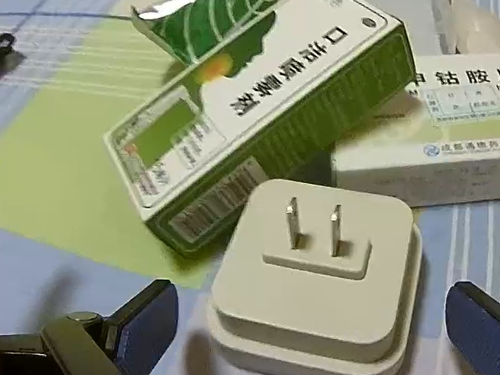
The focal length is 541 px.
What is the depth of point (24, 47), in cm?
31.9
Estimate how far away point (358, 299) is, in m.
0.151
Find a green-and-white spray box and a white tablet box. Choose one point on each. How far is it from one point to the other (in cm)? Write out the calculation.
Green-and-white spray box: pixel (255, 124), depth ≈ 17.9 cm
White tablet box: pixel (484, 131), depth ≈ 20.2 cm
Difference in the image plane ≈ 8.6 cm
Depth difference = 20.2 - 17.9 = 2.3 cm
Distance = √(difference in the image plane² + depth difference²) = √(8.6² + 2.3²) = 8.9 cm
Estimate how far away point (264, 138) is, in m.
0.181
